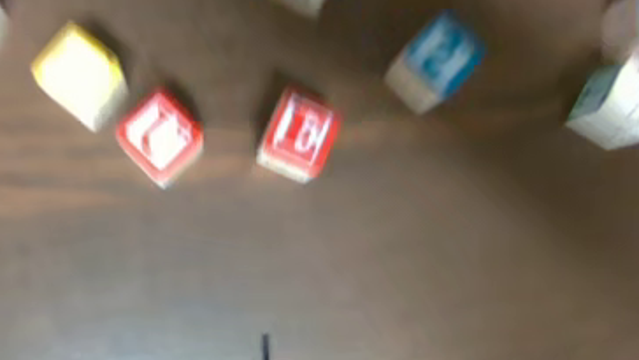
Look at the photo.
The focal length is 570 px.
Prompt: Report the point-to-point distance between the spot at (290,4) and the spot at (329,288). [inches] Roughly is fine. Use a full sentence.
Response: A string stretched from the spot at (290,4) to the spot at (329,288) would measure 6 inches.

Prompt: is the spot at (290,4) closer than 20 inches to the camera
Write 1 for yes and 0 for no.
Response: 1

Prompt: Please compute the straight-line distance between the spot at (92,266) and the spot at (460,109). [inches] Roughly is fine. Use a full sentence.
Response: Taking depth into account, the spot at (92,266) and the spot at (460,109) are 8 inches apart.

Prompt: What depth would a depth sensor at the camera report for the spot at (329,288)? [inches] Roughly is fine. Use a full sentence.
Response: The spot at (329,288) lies at roughly 12 inches from the camera.

Prompt: For this image, determine the depth of the spot at (92,266). [inches] Roughly is fine. Use a full sentence.
Response: The camera sees the spot at (92,266) at a depth of 11 inches.

Prompt: Estimate the camera's range to the spot at (408,294). [inches] Roughly is fine. Use a full sentence.
Response: Seen from the camera, the spot at (408,294) lies at a depth of 12 inches.

